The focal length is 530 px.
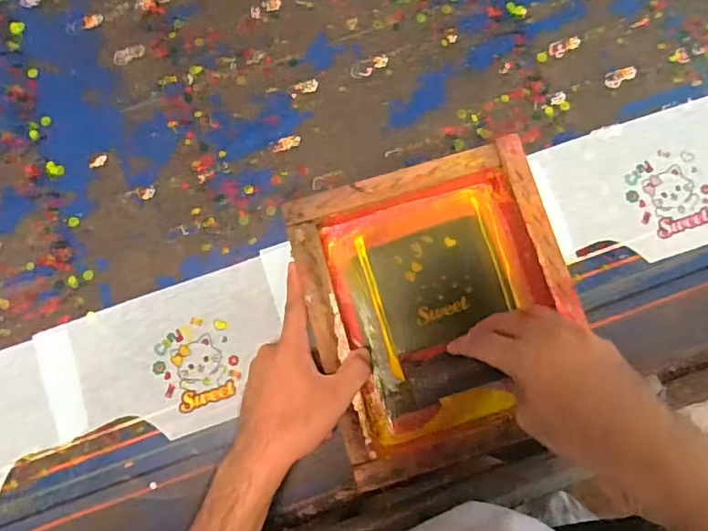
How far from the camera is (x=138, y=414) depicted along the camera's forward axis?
1.615ft

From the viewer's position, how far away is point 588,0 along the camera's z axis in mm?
540

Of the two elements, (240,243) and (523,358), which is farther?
(240,243)

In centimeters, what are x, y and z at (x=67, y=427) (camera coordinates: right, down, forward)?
(-26.8, 15.2, 49.4)

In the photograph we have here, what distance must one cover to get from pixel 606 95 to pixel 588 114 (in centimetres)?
2.7

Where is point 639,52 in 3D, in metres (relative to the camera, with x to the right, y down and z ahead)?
(0.286, -0.214, 0.528)

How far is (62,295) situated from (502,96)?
1.567 feet

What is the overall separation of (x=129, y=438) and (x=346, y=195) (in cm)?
30.3

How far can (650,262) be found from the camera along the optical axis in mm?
500

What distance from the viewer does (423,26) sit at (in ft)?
1.78

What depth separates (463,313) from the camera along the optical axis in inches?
19.70

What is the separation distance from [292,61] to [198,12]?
11.4 cm

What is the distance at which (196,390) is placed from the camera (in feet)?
1.63

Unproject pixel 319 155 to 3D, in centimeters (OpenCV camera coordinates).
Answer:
(-3.4, -11.1, 53.0)

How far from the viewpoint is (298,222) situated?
0.47 m

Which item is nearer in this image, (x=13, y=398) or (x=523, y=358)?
(x=523, y=358)

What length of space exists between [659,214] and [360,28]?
1.145ft

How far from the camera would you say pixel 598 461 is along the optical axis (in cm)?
32.8

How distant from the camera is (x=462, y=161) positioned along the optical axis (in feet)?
1.56

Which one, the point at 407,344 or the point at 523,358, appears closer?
the point at 523,358
